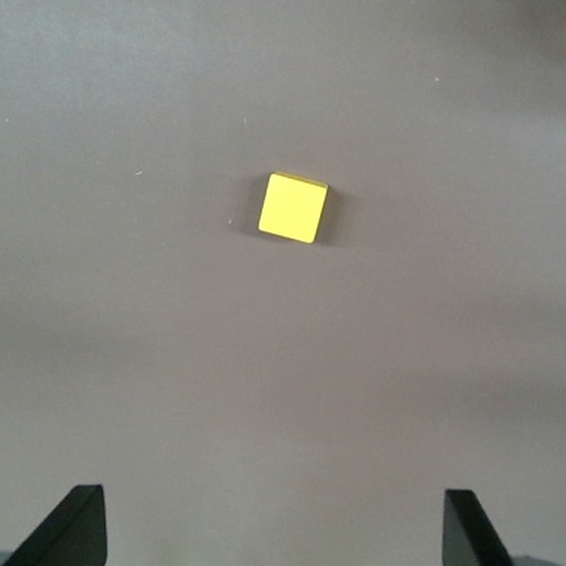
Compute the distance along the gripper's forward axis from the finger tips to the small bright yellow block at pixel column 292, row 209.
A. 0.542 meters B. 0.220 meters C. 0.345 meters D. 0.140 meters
C.

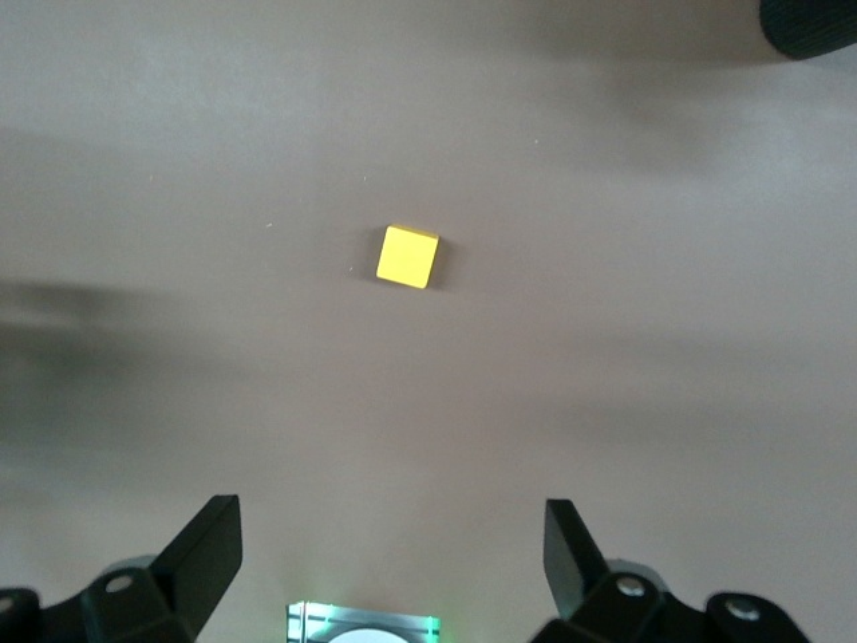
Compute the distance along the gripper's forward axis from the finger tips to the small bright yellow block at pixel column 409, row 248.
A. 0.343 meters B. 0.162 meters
A.

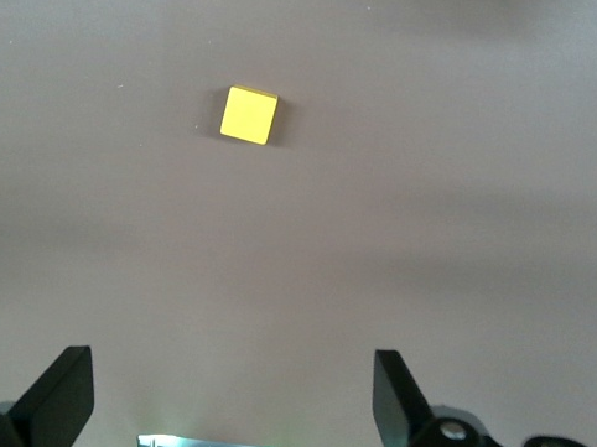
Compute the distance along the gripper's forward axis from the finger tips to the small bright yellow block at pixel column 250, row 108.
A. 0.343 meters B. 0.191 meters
A.

